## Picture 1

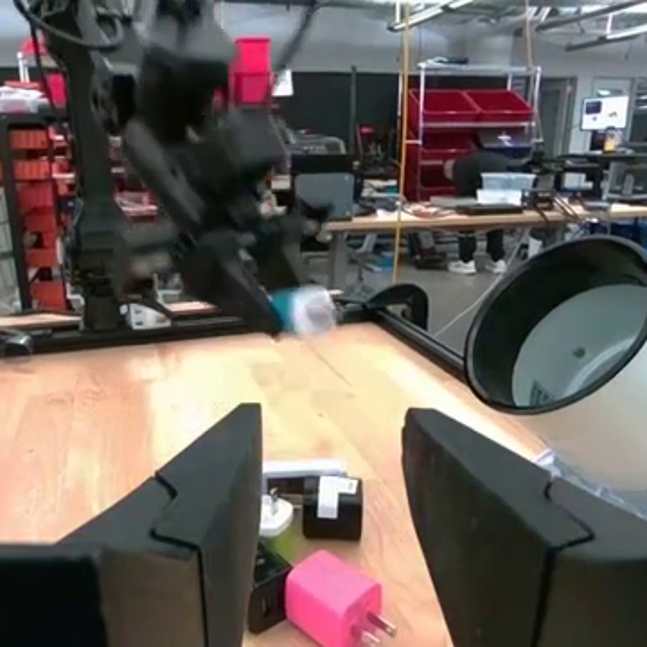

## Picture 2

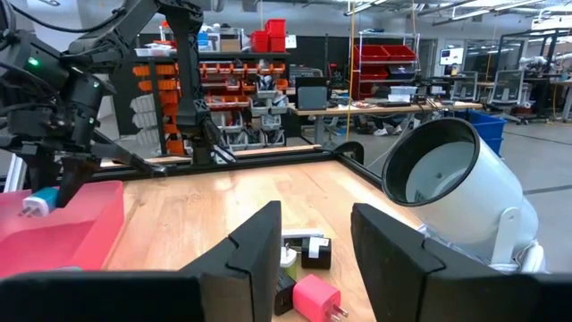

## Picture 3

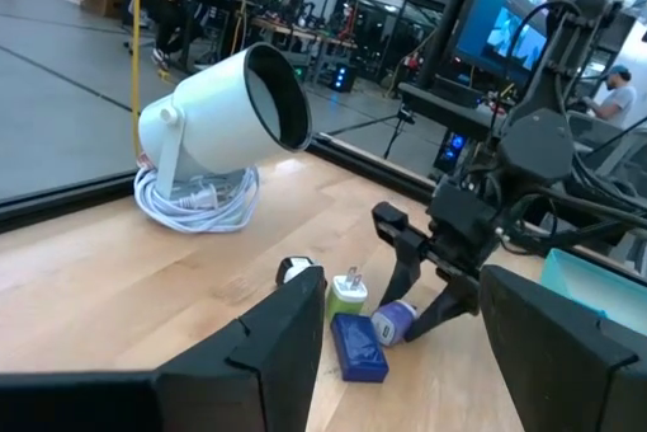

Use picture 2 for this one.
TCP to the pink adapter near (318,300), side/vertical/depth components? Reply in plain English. To bring the fingertips to the pink adapter near (318,300), the gripper must move 20 mm right, 168 mm down and 120 mm forward.
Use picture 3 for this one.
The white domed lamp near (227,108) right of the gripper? Nope
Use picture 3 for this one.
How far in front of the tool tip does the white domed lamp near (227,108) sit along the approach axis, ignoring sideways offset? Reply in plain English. The axial distance from the jaws to the white domed lamp near (227,108) is 277 mm.
